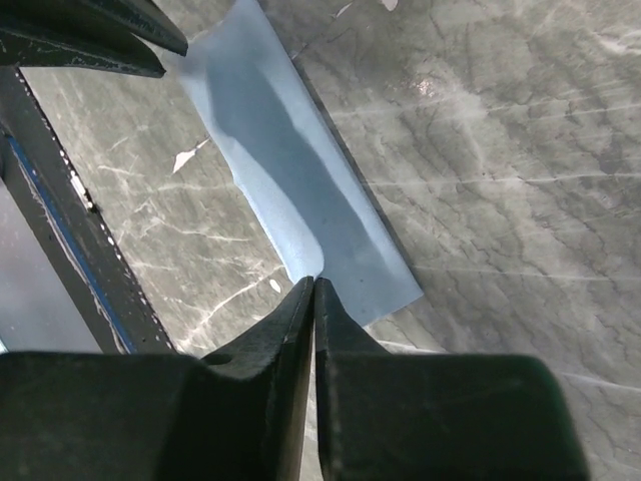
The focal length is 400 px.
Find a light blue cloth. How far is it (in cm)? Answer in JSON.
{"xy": [318, 219], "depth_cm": 18.2}
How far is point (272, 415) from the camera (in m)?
0.053
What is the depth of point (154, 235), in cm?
26.2
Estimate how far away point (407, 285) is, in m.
0.169
